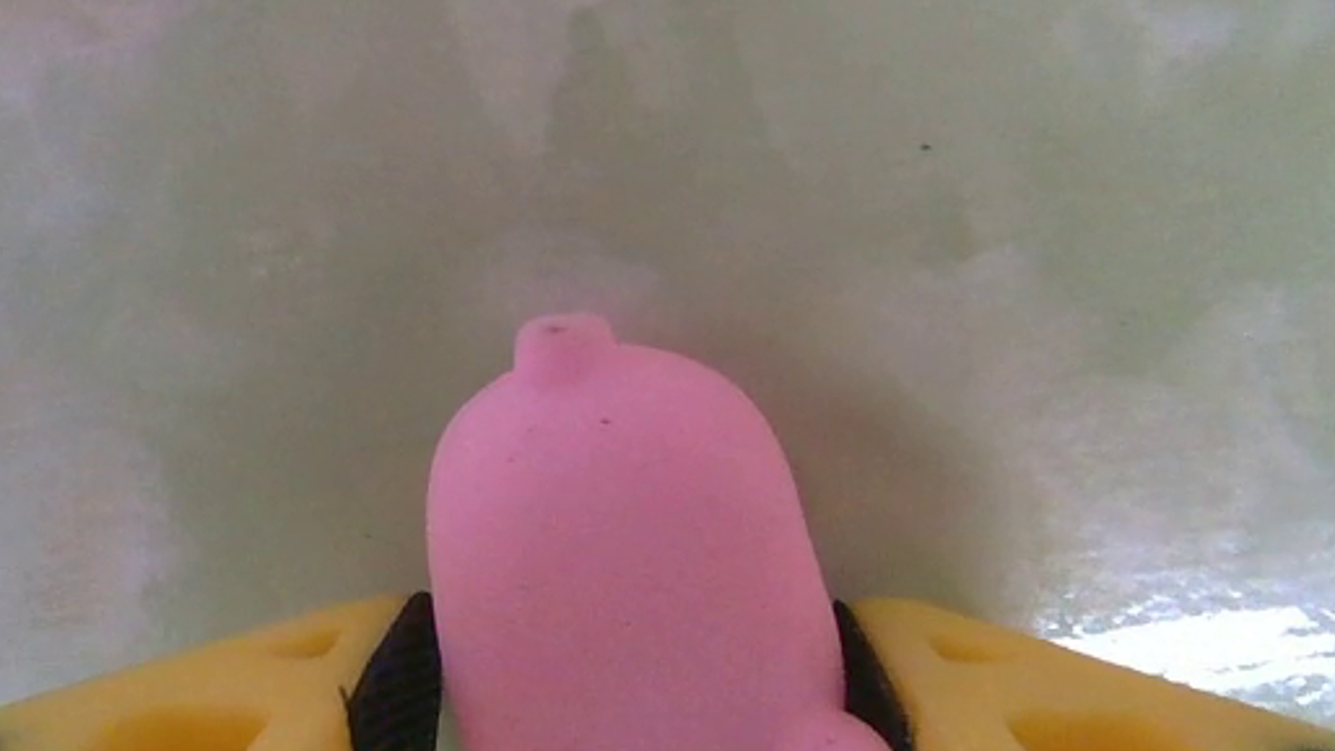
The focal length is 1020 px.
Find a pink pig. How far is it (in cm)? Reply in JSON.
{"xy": [640, 643], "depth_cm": 7.7}
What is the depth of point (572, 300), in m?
0.095
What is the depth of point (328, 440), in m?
0.096
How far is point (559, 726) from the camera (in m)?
0.076
